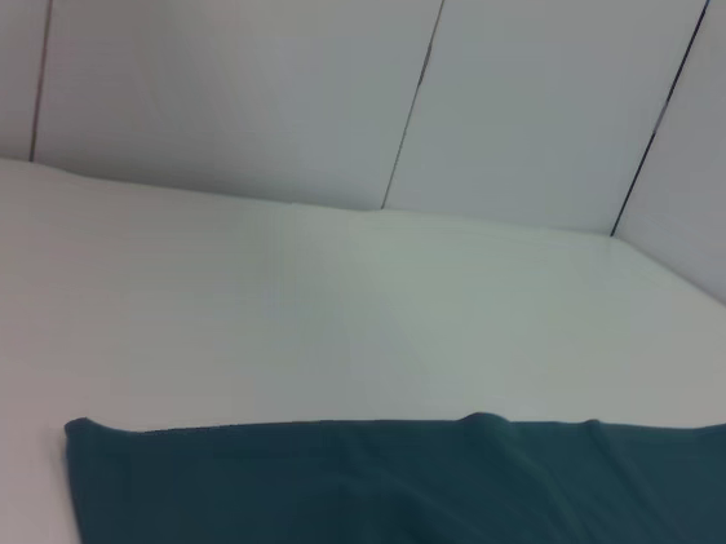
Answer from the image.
<question>How far is pixel (34,114) away from pixel (703,32)?
A. 1.367 meters
B. 0.814 meters</question>
<answer>B</answer>
<question>Of pixel (703,32) and pixel (34,114), which sits deeper in the scene?
A. pixel (34,114)
B. pixel (703,32)</question>
<answer>B</answer>
<question>In this picture, how far from the camera is pixel (569,197)?
A. 0.548 meters
B. 2.118 meters
C. 0.278 meters
D. 1.077 meters</question>
<answer>D</answer>
<question>Find the depth of pixel (557,177).
A. 4.848 meters
B. 1.053 meters
C. 1.751 meters
D. 2.914 meters</question>
<answer>B</answer>
<question>Let me know whether pixel (71,74) is farther from the camera than 0.54 meters.
A. Yes
B. No</question>
<answer>A</answer>
